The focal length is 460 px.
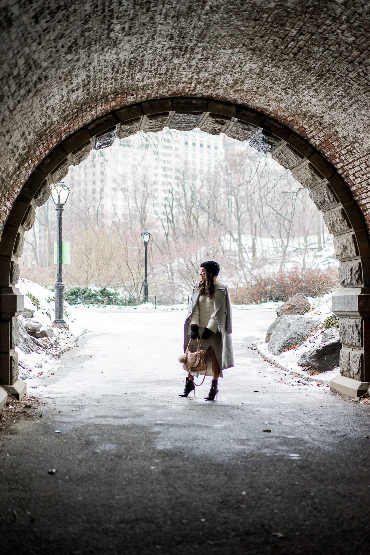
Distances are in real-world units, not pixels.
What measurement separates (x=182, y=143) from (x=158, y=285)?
107 feet

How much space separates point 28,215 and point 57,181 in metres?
0.90

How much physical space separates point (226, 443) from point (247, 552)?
1878 mm

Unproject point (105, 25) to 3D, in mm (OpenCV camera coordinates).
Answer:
(-755, -2399, 4402)

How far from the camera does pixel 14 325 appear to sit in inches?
241

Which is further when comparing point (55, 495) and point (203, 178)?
point (203, 178)

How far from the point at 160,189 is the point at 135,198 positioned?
38.7ft

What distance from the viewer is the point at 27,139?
17.8 feet

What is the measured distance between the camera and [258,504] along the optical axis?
3045 mm

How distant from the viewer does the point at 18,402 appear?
5.96 m

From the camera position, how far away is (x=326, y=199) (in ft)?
23.1

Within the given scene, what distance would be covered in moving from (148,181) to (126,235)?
1183 cm

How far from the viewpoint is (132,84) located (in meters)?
6.09

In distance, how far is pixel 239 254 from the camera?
3950 cm

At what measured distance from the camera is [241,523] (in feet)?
9.11

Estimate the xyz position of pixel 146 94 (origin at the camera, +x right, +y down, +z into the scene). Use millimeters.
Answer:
(-547, -2584, 6551)

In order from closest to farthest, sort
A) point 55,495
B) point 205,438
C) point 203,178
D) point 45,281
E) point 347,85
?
1. point 55,495
2. point 205,438
3. point 347,85
4. point 45,281
5. point 203,178

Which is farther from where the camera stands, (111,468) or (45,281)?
(45,281)

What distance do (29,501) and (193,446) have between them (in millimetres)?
1591

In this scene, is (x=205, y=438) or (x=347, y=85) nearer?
(x=205, y=438)

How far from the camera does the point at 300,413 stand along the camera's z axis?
5578mm

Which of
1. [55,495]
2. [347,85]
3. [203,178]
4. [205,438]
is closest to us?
[55,495]

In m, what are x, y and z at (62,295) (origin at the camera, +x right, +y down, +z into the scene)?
(-3.63, 0.53, 13.72)
